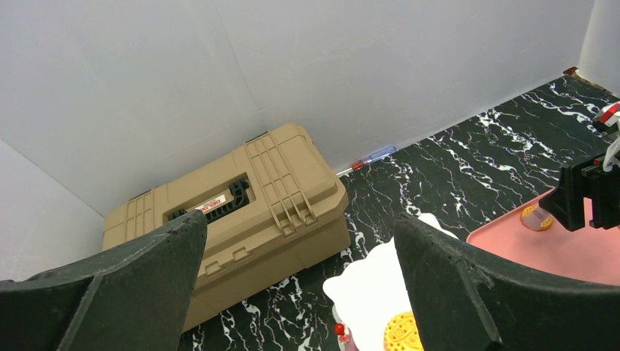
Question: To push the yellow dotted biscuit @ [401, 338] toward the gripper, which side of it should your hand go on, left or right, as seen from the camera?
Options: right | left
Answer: right

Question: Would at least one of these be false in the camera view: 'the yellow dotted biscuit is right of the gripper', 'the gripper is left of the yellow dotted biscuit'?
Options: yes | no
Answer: no

